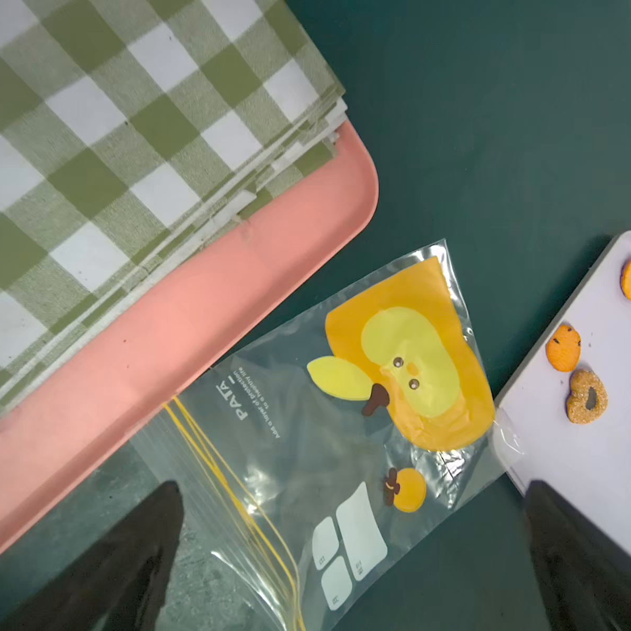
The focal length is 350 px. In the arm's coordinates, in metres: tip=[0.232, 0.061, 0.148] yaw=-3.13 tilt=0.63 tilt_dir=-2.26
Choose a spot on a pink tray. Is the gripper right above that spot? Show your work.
Pink tray: pixel (233, 305)
Where the gripper would land: (257, 393)
Offset right in the picture ≈ -0.014 m
Offset up in the picture ≈ 0.050 m
Picture right, in the arm's axes = (cos(yaw), sin(yaw)) = (cos(-3.13), sin(-3.13)) = (-1.000, -0.012)
Picture up, in the arm's axes = (-sin(yaw), cos(yaw)) = (0.012, -1.000)
Move = offset right × picture right + offset up × picture up = -0.014 × (-1.000, -0.012) + 0.050 × (0.012, -1.000) = (0.015, -0.050) m
New position = tip + move = (0.232, 0.061) + (0.015, -0.050) = (0.247, 0.011) m
Length of the move = √(0.015² + (-0.050)²) = 0.052 m
Lined up (within 0.02 m)? 0.052 ≥ 0.02, so no
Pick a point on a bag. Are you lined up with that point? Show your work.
Bag: pixel (343, 437)
Where the gripper would land: (257, 393)
Offset right in the picture ≈ 0.058 m
Offset up in the picture ≈ -0.035 m
Picture right, in the arm's axes = (cos(yaw), sin(yaw)) = (cos(-3.13), sin(-3.13)) = (-1.000, -0.012)
Picture up, in the arm's axes = (-sin(yaw), cos(yaw)) = (0.012, -1.000)
Move = offset right × picture right + offset up × picture up = 0.058 × (-1.000, -0.012) + (-0.035) × (0.012, -1.000) = (-0.058, 0.034) m
New position = tip + move = (0.232, 0.061) + (-0.058, 0.034) = (0.174, 0.095) m
Length of the move = √((-0.058)² + 0.034²) = 0.067 m
Lined up (within 0.02 m)? 0.067 ≥ 0.02, so no
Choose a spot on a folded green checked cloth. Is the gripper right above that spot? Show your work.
Folded green checked cloth: pixel (41, 163)
Where the gripper would land: (257, 393)
Offset right in the picture ≈ -0.097 m
Offset up in the picture ≈ 0.109 m
Picture right, in the arm's axes = (cos(yaw), sin(yaw)) = (cos(-3.13), sin(-3.13)) = (-1.000, -0.012)
Picture up, in the arm's axes = (-sin(yaw), cos(yaw)) = (0.012, -1.000)
Move = offset right × picture right + offset up × picture up = -0.097 × (-1.000, -0.012) + 0.109 × (0.012, -1.000) = (0.098, -0.108) m
New position = tip + move = (0.232, 0.061) + (0.098, -0.108) = (0.330, -0.047) m
Length of the move = √(0.098² + (-0.108)²) = 0.146 m
Lined up (within 0.02 m)? 0.146 ≥ 0.02, so no
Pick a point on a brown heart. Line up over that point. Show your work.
Brown heart: pixel (587, 396)
Where the gripper would land: (257, 393)
Offset right in the picture ≈ 0.307 m
Offset up in the picture ≈ -0.034 m
Picture right, in the arm's axes = (cos(yaw), sin(yaw)) = (cos(-3.13), sin(-3.13)) = (-1.000, -0.012)
Picture up, in the arm's axes = (-sin(yaw), cos(yaw)) = (0.012, -1.000)
Move = offset right × picture right + offset up × picture up = 0.307 × (-1.000, -0.012) + (-0.034) × (0.012, -1.000) = (-0.307, 0.030) m
New position = tip + move = (0.232, 0.061) + (-0.307, 0.030) = (-0.075, 0.091) m
Length of the move = √((-0.307)² + 0.030²) = 0.308 m
Lined up before the move (within 0.02 m)? 0.308 ≥ 0.02, so no
